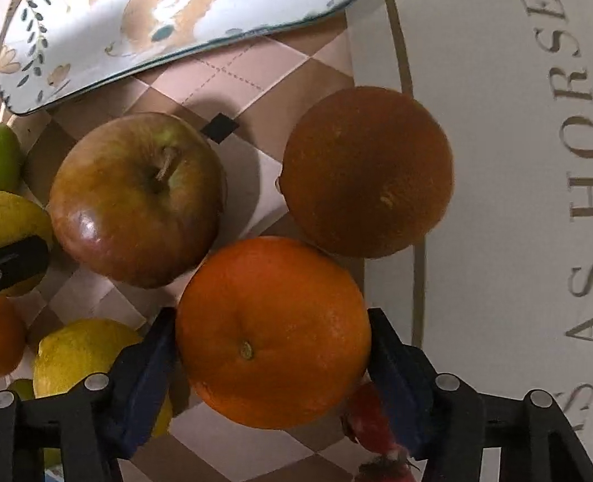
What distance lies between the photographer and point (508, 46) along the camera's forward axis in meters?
0.11

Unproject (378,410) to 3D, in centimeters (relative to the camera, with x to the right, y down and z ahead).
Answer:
(3.1, 6.3, 11.4)

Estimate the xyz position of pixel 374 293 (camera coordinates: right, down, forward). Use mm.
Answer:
(28, 19, 122)

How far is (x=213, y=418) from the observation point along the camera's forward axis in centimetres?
13.6

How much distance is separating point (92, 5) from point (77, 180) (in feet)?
0.51

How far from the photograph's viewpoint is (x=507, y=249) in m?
0.11

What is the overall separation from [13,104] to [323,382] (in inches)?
8.72

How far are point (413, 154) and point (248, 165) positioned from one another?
7.5 centimetres

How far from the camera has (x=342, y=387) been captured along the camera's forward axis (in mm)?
92

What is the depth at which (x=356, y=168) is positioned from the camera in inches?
2.97

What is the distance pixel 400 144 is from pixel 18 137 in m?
0.24

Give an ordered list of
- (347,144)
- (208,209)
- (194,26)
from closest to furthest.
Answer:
(347,144) < (208,209) < (194,26)

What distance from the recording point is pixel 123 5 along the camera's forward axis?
0.14 m

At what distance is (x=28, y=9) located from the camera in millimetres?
148

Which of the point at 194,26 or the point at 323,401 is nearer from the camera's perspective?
the point at 323,401

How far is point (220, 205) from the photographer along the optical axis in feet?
0.36

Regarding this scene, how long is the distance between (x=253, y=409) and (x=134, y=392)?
37mm

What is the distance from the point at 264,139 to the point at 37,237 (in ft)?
0.39

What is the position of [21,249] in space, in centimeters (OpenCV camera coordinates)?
(-12.2, 0.5, 11.7)

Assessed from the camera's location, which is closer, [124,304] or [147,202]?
[147,202]

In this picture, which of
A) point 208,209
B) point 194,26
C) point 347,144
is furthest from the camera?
point 194,26

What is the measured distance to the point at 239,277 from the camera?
3.70 inches

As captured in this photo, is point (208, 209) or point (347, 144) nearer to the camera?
point (347, 144)
